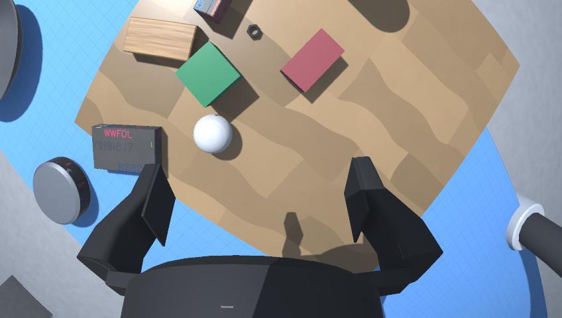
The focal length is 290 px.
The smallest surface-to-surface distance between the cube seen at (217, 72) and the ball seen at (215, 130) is 0.9 cm.
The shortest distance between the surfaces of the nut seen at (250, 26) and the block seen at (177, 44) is 4.8 cm.
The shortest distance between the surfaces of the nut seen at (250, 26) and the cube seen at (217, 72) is 3.2 cm.
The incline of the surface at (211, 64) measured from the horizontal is 0°.
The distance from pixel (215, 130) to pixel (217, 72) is 5.4 cm.
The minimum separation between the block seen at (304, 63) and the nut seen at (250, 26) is 4.1 cm.
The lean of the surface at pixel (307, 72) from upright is 90°.
